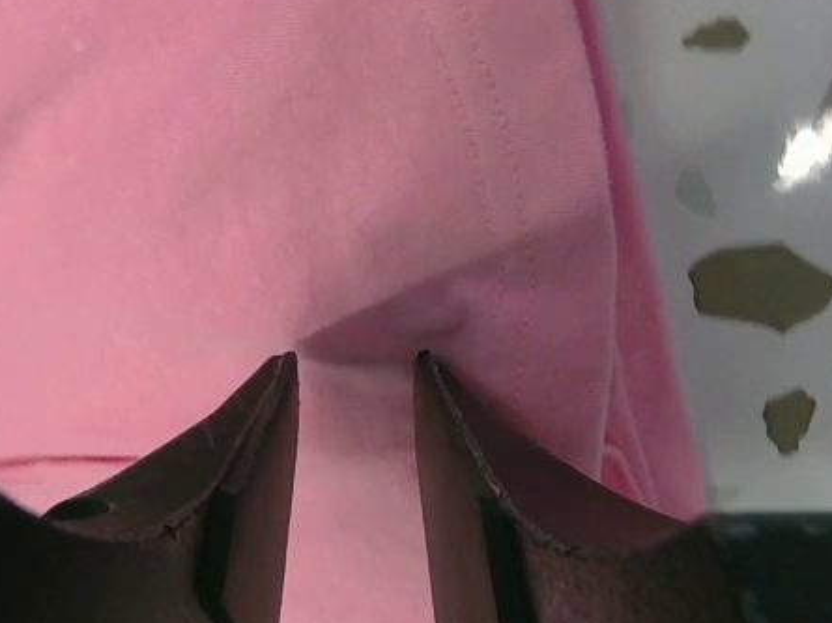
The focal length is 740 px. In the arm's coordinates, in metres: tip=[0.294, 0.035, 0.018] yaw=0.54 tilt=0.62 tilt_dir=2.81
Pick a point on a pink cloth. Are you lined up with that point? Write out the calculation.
Pink cloth: at (277, 109)
Going straight down, the gripper lands at: (359, 366)
Error right in the picture: about -0.016 m
Error up in the picture: about 0.051 m
Picture right, in the arm's axes = (cos(yaw), sin(yaw)) = (cos(0.54), sin(0.54)) = (0.858, 0.514)
Picture up, in the arm's axes = (-sin(yaw), cos(yaw)) = (-0.514, 0.858)
Move = error right * picture right + error up * picture up = -0.016 * (0.858, 0.514) + 0.051 * (-0.514, 0.858) = (-0.040, 0.036) m
New position = tip + move = (0.294, 0.035) + (-0.040, 0.036) = (0.254, 0.071) m
Distance to move = sqrt((-0.040)^2 + 0.036^2) = 0.054 m
Lined up (within 0.02 m)? 0.054 >= 0.02, so no
